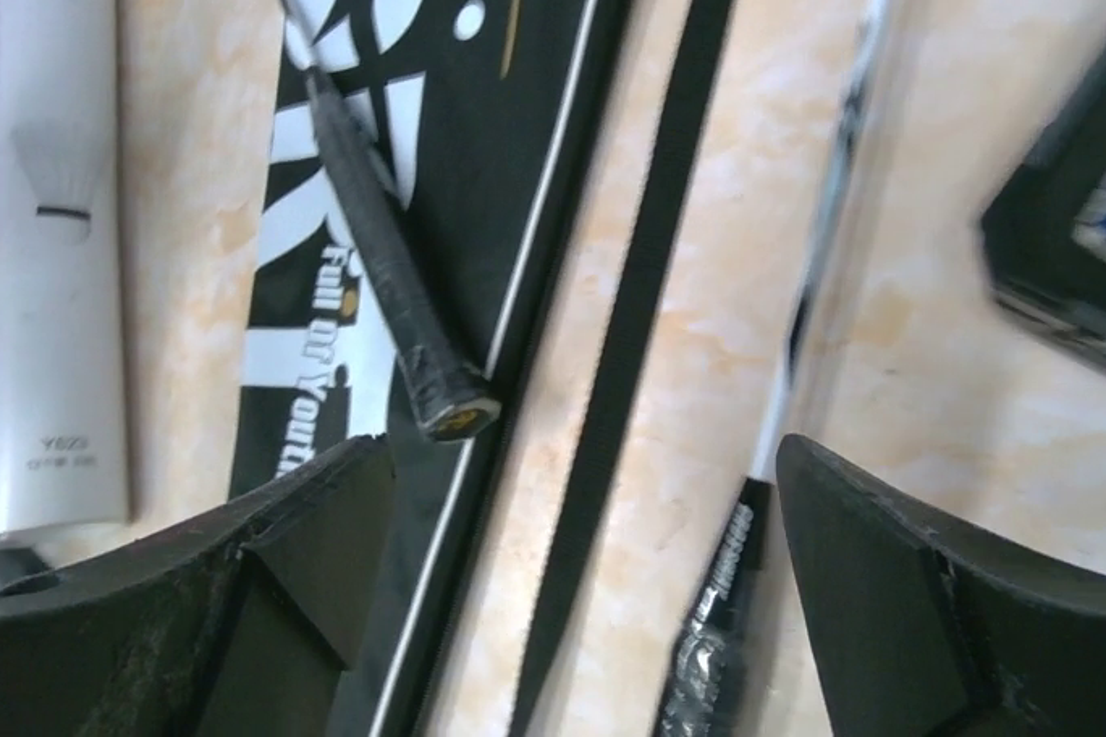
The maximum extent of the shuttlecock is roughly 2.9 inches.
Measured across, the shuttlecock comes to 2.0 inches.
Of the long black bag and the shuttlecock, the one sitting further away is the shuttlecock.
